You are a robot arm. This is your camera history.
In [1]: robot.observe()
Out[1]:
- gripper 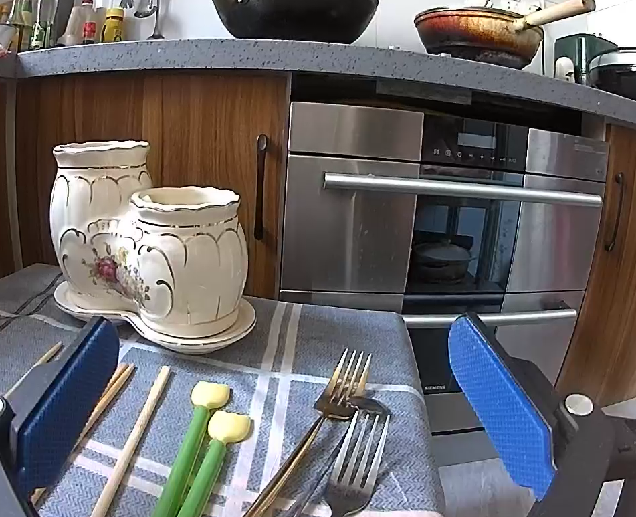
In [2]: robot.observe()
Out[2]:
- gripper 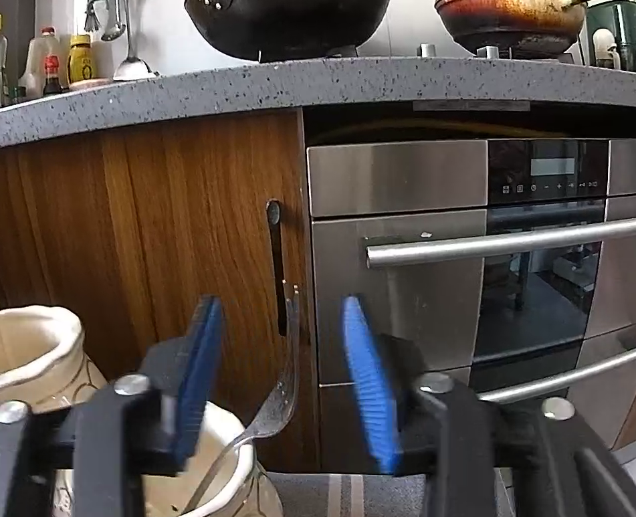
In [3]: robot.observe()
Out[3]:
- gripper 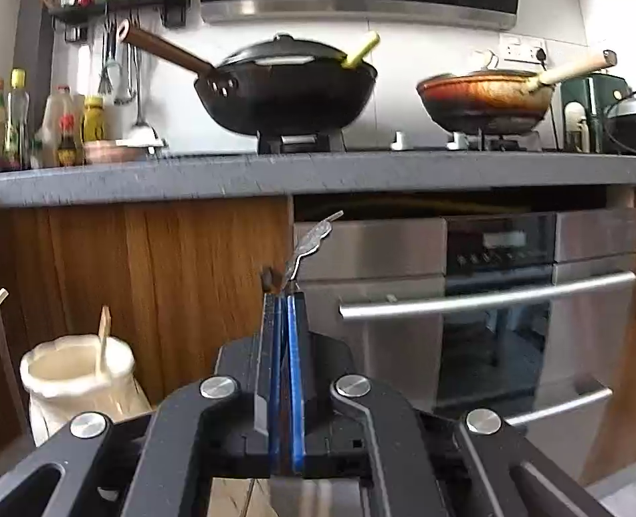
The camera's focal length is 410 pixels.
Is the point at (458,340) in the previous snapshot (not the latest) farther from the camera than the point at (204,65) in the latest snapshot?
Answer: No.
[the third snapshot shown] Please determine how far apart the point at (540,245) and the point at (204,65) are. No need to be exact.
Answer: 58 centimetres.
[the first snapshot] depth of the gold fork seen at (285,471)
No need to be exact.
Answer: 20 centimetres.
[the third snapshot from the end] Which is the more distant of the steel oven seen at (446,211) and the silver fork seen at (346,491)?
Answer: The steel oven.
